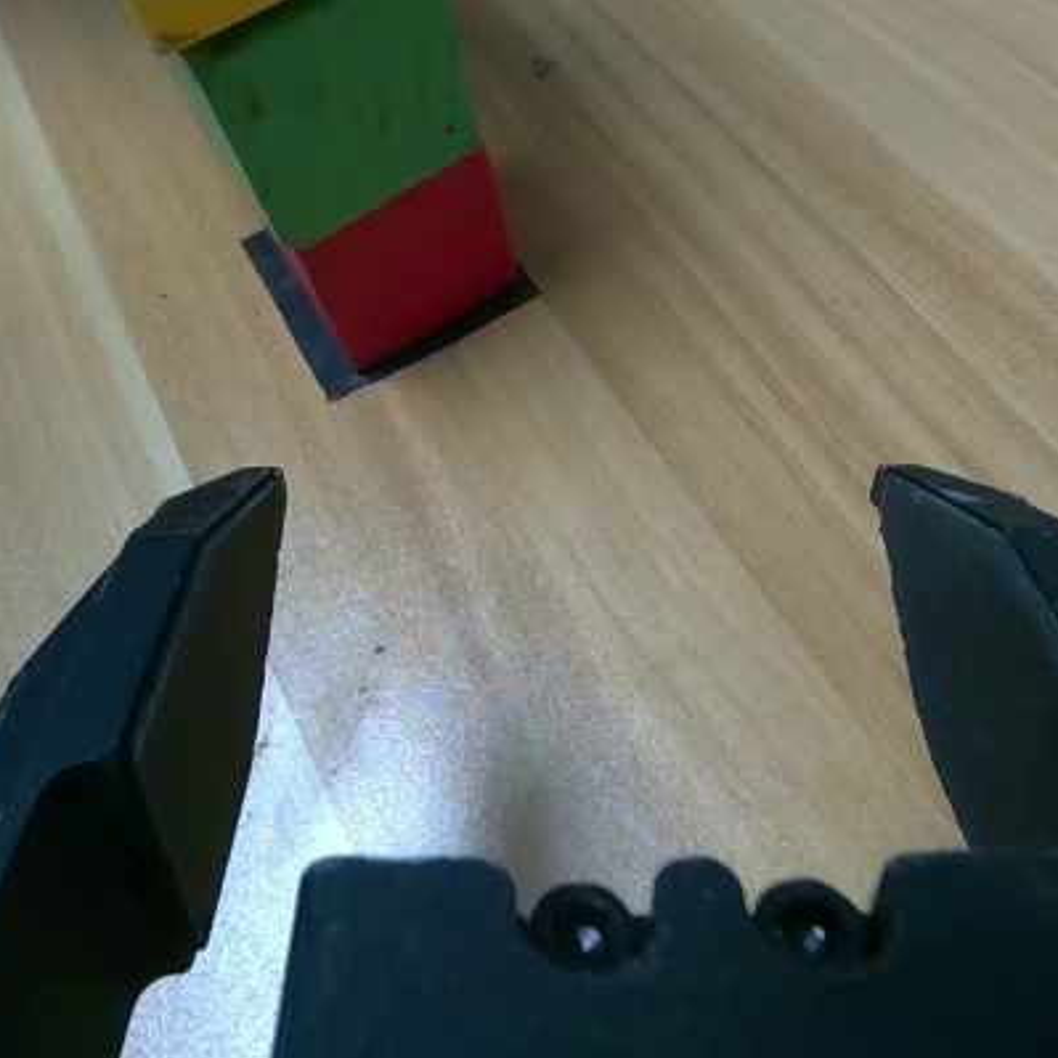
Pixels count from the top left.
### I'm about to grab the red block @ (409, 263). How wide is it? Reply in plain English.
To grasp the red block @ (409, 263), the gripper must open about 4.0 centimeters.

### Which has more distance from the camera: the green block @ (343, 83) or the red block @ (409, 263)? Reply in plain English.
Comparing the green block @ (343, 83) and the red block @ (409, 263), the more distant object is the red block.

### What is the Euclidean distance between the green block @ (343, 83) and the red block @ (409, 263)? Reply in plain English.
The vector from the green block @ (343, 83) to the red block @ (409, 263) has a length of 4.3 centimeters.

